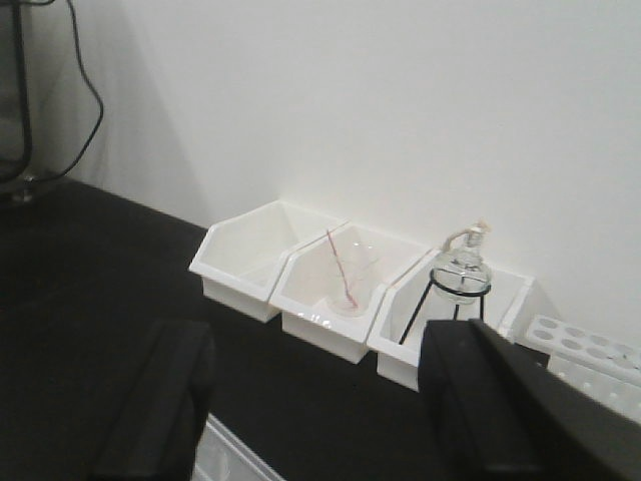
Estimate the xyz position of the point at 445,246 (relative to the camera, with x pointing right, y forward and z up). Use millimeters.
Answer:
(168, 676, -32)

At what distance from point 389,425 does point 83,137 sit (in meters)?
1.025

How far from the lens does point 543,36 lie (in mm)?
659

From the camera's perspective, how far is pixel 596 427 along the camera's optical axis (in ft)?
0.247

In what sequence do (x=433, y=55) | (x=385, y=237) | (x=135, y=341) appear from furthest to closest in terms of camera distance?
(x=385, y=237), (x=433, y=55), (x=135, y=341)

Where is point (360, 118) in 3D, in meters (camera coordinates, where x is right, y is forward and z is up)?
(0.065, 0.828, 0.172)

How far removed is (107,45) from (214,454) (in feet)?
3.031

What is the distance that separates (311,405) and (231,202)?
1.731 ft

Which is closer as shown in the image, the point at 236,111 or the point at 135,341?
the point at 135,341

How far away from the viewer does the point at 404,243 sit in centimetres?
84.3

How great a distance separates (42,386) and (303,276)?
1.193ft

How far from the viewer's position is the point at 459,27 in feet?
2.328

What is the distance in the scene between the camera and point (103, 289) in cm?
83.1

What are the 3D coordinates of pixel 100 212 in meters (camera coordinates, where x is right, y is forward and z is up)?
(-0.500, 1.139, 0.022)

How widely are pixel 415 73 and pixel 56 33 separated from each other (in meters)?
0.893

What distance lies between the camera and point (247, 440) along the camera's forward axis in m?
0.552

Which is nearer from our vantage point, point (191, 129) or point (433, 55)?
point (433, 55)

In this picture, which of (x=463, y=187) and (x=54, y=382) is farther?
(x=463, y=187)

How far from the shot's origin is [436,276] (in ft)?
2.251

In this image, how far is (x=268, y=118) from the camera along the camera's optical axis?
3.038 ft

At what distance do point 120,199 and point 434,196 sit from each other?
79.2 cm

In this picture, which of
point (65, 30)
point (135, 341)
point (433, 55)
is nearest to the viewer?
point (135, 341)

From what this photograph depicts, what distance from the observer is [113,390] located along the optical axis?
3.59 inches
